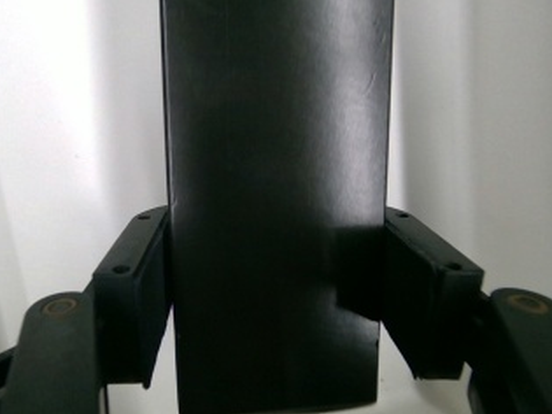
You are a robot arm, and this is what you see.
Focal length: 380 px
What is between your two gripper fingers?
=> A smooth, black, box-like object is between them.
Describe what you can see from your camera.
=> A plain black, rectangular object with a slightly shiny face fills the middle of the view, with a dark gripper finger on either side of it. Behind it is a plain white or pale grey background with soft shading.
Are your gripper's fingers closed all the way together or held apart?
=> Held apart
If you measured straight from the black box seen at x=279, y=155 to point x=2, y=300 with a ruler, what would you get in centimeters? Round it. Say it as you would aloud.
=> twelve centimetres
